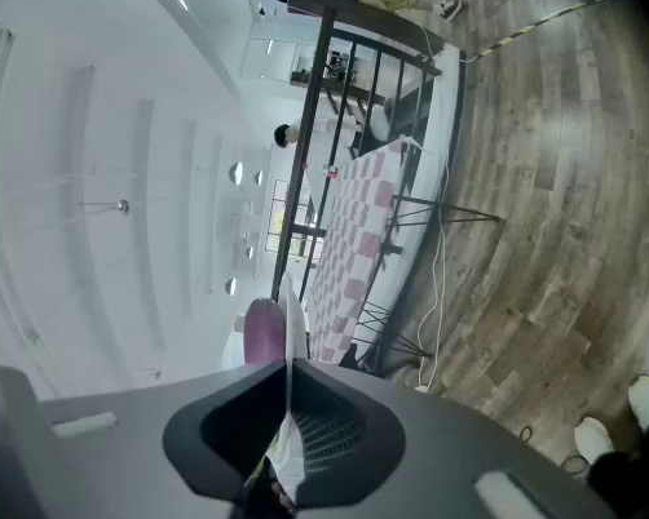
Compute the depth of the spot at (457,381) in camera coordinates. Depth: 942 mm.
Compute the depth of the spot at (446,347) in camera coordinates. Depth: 1099 mm.
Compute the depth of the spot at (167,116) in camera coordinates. Depth: 2684 mm.
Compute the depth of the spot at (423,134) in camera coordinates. Depth: 1490 mm.
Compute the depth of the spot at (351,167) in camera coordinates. Depth: 1012 mm.
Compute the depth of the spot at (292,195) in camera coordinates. Depth: 1297 mm.
